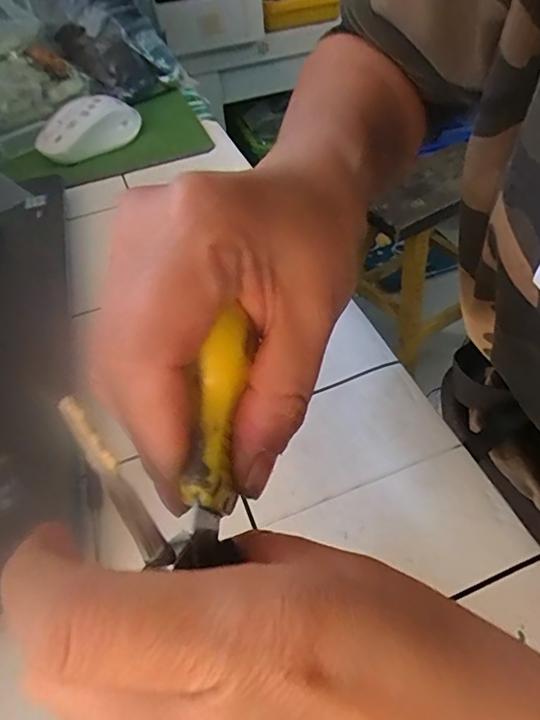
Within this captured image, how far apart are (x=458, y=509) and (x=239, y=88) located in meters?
1.137

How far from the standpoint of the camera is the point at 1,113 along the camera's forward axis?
488mm

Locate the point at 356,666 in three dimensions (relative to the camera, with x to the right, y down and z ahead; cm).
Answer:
(1.5, 5.4, 8.9)

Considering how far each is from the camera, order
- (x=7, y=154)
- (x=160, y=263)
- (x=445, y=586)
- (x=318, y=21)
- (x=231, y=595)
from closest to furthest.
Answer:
(x=231, y=595)
(x=160, y=263)
(x=445, y=586)
(x=7, y=154)
(x=318, y=21)

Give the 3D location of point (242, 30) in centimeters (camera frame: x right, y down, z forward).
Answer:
(-5.6, -66.5, 101.4)

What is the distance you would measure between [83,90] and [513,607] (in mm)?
565

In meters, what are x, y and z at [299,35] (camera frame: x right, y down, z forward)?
(0.063, -0.697, 1.078)

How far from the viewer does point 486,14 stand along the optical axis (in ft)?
0.704

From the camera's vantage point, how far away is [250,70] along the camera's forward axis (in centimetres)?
109.0

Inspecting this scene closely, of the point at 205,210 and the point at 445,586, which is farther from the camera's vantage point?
the point at 445,586

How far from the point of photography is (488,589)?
195 millimetres

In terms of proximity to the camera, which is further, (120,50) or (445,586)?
(120,50)

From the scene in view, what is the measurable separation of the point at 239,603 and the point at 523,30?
22.6cm

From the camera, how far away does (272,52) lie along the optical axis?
42.61 inches

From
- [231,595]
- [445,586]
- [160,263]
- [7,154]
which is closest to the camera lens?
[231,595]

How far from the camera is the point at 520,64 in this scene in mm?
203

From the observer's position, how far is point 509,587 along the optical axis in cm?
19.5

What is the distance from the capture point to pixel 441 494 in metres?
0.224

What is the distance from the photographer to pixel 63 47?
0.510 meters

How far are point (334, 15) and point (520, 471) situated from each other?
3.668ft

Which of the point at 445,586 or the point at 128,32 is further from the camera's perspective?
the point at 128,32

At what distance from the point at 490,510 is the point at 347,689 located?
0.152m

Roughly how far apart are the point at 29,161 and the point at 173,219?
42.8 centimetres
